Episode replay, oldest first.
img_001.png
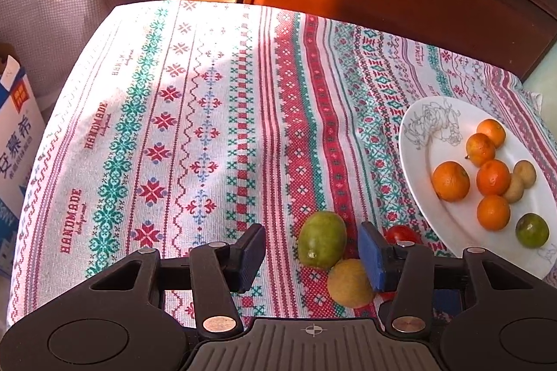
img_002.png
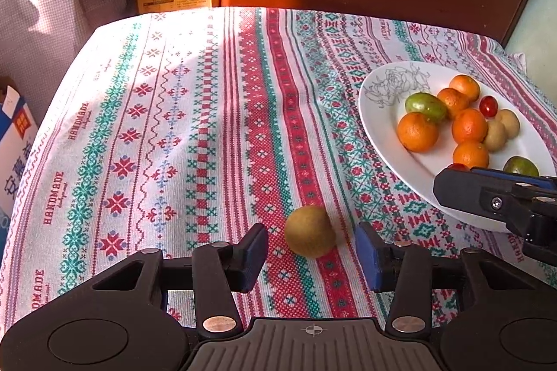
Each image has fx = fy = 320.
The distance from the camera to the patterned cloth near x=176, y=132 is 22cm.
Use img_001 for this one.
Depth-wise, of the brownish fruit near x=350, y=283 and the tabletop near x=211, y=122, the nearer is the brownish fruit.
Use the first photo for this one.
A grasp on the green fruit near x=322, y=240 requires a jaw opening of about 3cm.
